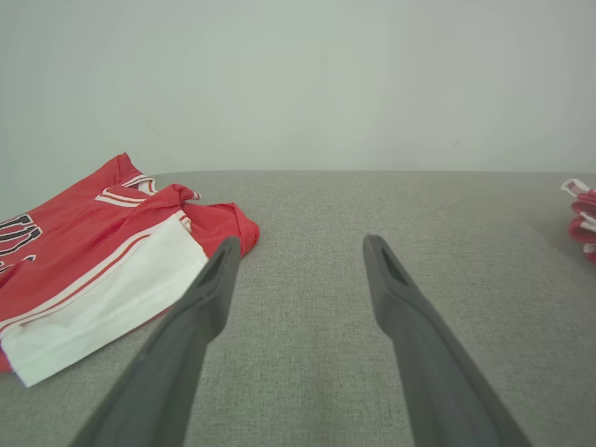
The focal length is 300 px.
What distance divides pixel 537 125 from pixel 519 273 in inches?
19.12

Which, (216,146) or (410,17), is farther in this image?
(216,146)

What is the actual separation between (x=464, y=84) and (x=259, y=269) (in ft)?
1.698

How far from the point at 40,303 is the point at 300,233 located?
0.210 metres

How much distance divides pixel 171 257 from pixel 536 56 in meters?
0.661

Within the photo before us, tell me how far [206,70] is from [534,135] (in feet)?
2.065

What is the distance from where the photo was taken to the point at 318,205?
0.337 metres

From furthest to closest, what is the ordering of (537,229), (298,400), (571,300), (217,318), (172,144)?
(172,144) > (537,229) > (571,300) > (298,400) > (217,318)

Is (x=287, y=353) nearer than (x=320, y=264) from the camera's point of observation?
Yes

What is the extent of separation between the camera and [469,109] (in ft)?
1.809

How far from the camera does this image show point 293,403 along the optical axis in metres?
0.165

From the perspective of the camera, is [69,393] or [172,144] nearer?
[69,393]

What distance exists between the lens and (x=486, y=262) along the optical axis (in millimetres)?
250

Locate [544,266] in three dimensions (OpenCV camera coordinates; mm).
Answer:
(211, 36, 246)

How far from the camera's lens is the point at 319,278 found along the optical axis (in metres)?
0.239

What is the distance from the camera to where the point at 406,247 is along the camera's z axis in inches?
10.52

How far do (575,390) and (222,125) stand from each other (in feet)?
1.901

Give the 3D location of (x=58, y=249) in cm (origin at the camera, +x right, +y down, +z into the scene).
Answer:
(-20.0, 2.1, 24.4)

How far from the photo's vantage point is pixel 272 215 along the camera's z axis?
1.049 feet

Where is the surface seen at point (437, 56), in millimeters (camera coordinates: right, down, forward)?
(238, -284, 509)

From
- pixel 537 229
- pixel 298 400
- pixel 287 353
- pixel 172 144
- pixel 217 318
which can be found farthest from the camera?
pixel 172 144

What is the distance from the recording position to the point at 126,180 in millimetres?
396

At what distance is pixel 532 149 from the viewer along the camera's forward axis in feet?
1.928
